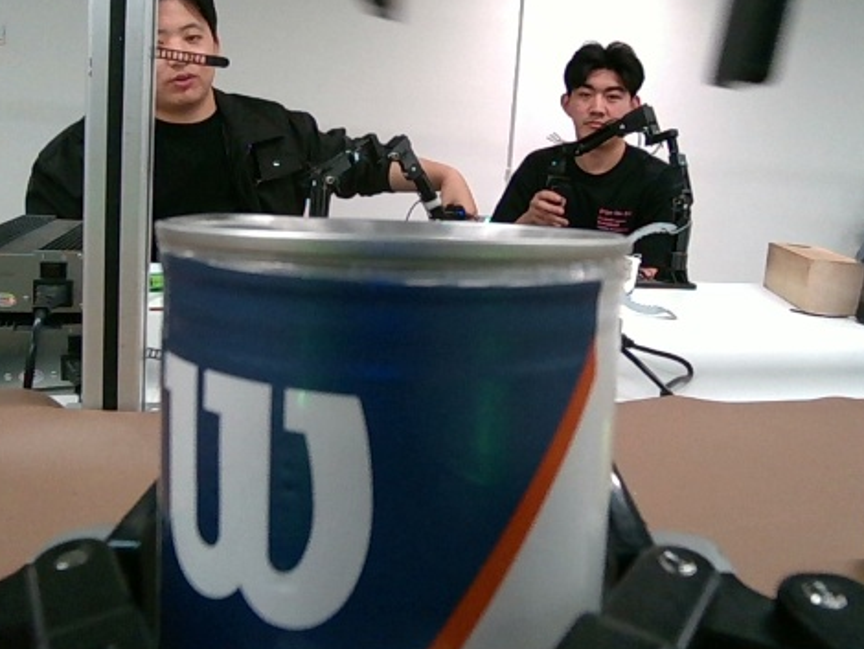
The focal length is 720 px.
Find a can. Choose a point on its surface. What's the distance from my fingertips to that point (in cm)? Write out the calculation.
Where the fingertips would meet: pixel (396, 504), depth ≈ 16.4 cm
Can: pixel (399, 431), depth ≈ 8.4 cm
Forward = object depth − fingertip depth = 8.4 − 16.4 = -8.0 cm
Right of the fingertips ≈ 0.5 cm
Down from the fingertips ≈ -3.9 cm
Total distance = √(forward² + right² + down²) = √((-8.0)² + 0.5² + (-3.9)²) = 8.9 cm
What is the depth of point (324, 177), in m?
1.341
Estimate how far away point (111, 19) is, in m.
0.481
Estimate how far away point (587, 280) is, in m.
0.094
